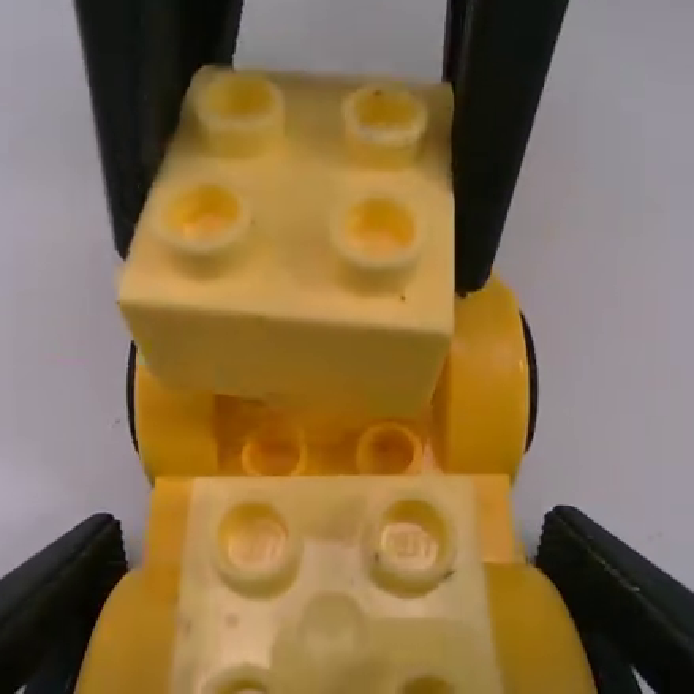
- What's the loose block's width (m)?
= 0.032
- What's the camera depth reading for the wheels (m)?
= 0.079
- Any idea how far the loose block at (291, 282) is from the wheels at (492, 384) (m)?
= 0.033
